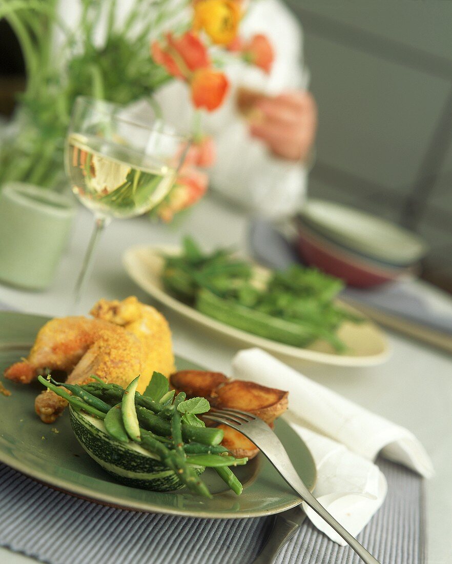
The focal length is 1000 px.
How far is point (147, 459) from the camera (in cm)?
62.1
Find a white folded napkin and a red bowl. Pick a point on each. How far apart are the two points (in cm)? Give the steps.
White folded napkin: at (337, 441), depth: about 83.3 cm
Red bowl: at (345, 261), depth: about 136.9 cm
Difference in the image plane: about 17.5 cm
Depth difference = 136.9 - 83.3 = 53.6 cm
Distance = sqrt(difference in the image plane^2 + depth difference^2) = sqrt(17.5^2 + 53.6^2) = 56.4 cm
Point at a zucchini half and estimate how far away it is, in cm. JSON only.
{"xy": [123, 456], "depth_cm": 62.6}
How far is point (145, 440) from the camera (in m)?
0.626
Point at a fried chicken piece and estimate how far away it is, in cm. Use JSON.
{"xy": [99, 349], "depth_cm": 71.0}
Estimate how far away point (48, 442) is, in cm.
67.5
